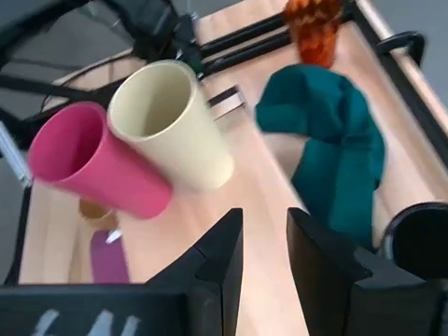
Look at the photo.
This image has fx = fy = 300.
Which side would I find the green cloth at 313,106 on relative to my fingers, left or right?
right
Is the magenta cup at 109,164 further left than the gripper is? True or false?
true
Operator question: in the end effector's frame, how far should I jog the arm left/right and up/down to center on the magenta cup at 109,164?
4.6 in to the left, 1.1 in down
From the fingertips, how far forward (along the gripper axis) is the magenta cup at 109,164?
5.3 in
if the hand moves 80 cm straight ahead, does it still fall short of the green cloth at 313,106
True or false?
false
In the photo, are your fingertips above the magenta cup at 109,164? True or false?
false
